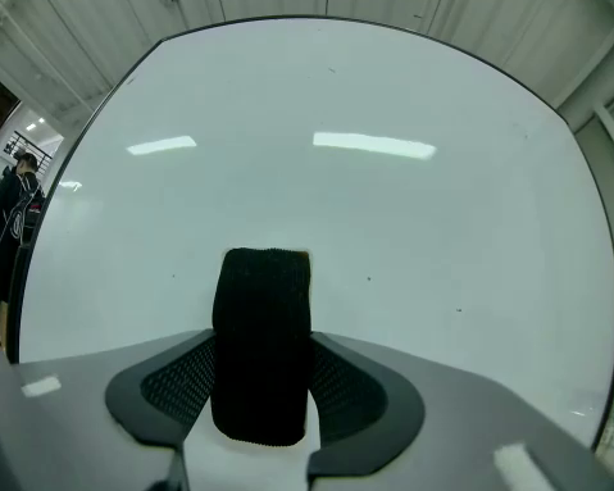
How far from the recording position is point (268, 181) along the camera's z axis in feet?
0.477

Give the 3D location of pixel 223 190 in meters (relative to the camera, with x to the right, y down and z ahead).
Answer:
(-0.065, -0.045, 0.142)

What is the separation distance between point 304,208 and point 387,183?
74mm

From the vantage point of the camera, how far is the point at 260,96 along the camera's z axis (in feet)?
0.561

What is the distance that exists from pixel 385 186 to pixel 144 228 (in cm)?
20.7

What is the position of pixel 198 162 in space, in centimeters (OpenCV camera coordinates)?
(-9.6, -7.7, 14.8)

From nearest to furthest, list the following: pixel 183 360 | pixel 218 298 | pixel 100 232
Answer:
pixel 183 360
pixel 218 298
pixel 100 232

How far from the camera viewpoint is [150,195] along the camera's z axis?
0.449ft

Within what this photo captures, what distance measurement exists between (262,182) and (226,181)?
0.100ft

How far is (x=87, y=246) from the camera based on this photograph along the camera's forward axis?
12.0 cm

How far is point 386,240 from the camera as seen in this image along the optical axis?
144mm

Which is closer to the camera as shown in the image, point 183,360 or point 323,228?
point 183,360

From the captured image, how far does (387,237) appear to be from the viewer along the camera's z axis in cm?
14.4

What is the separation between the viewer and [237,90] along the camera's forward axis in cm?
17.3

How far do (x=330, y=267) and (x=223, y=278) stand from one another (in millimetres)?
71

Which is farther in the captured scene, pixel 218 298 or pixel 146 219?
pixel 146 219

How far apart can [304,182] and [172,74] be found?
0.279 m

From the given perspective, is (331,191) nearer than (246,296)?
No

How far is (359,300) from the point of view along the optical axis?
5.11 inches

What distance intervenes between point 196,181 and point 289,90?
14.1 centimetres

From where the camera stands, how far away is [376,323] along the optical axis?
128mm

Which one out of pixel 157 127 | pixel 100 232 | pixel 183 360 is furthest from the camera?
pixel 157 127

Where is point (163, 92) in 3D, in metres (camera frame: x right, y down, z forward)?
(-0.181, -0.210, 0.173)
